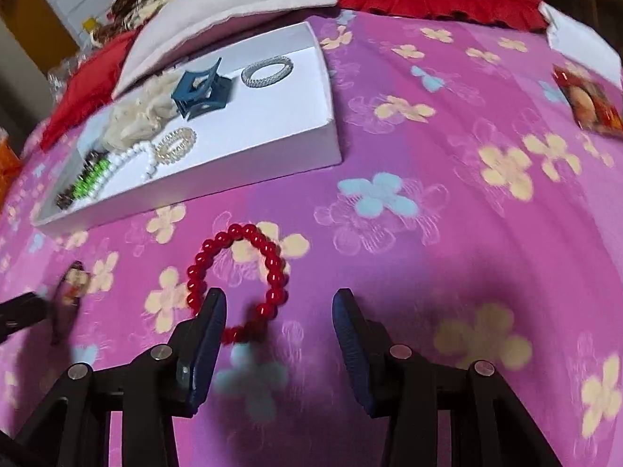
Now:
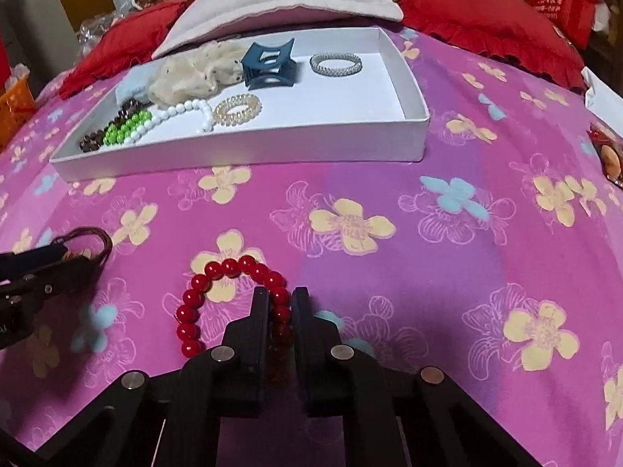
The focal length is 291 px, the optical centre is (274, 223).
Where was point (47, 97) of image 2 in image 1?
[30, 152]
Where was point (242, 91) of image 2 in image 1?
[180, 123]
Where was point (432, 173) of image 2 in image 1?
[353, 174]
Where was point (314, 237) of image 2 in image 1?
[235, 267]
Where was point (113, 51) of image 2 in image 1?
[78, 98]
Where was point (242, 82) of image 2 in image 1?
[180, 114]
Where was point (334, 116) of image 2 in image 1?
[260, 132]
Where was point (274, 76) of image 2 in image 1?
[206, 102]
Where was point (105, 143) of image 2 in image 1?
[77, 198]
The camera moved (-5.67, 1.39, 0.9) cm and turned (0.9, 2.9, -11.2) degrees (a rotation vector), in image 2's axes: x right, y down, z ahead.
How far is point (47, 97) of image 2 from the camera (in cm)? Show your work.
In image 1: (30, 152)
Lens distortion: too large to triangulate
Depth ≈ 55.6 cm
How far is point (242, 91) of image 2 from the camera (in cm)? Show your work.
In image 1: (180, 123)
Lens distortion: too large to triangulate
Depth ≈ 27.2 cm
